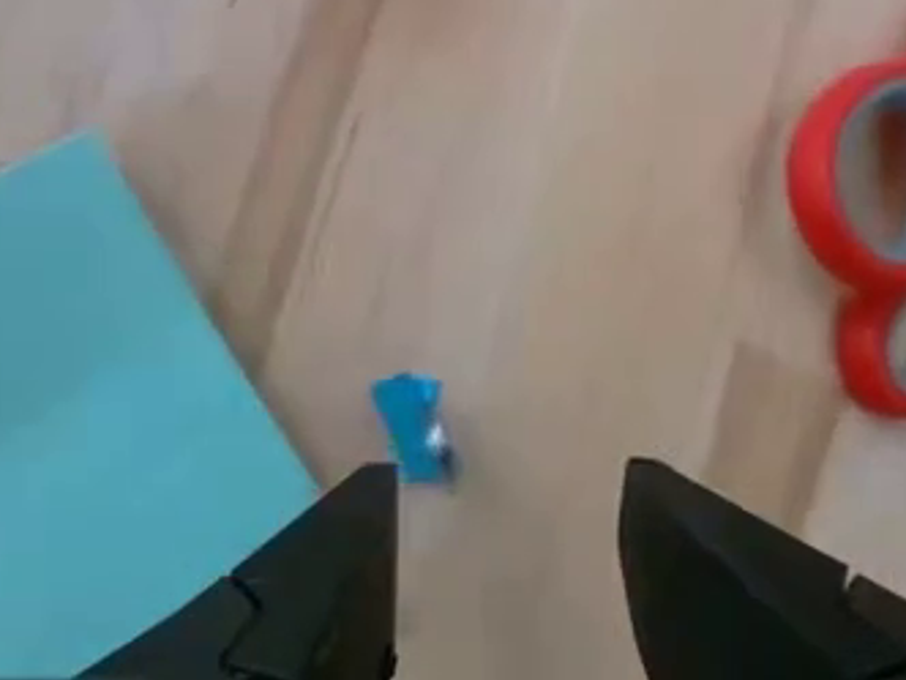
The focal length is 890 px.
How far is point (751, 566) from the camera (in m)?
0.07
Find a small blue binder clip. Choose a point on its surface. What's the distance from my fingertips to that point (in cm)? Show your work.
Where the fingertips would meet: at (524, 509), depth ≈ 11.0 cm
Small blue binder clip: at (416, 432), depth ≈ 13.2 cm
Forward = object depth - fingertip depth = 13.2 - 11.0 = 2.2 cm
Right of the fingertips ≈ -1.4 cm
Down from the fingertips ≈ -0.7 cm
Total distance = √(forward² + right² + down²) = √(2.2² + (-1.4)² + (-0.7)²) = 2.7 cm
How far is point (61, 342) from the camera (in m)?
0.11
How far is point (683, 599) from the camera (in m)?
0.08
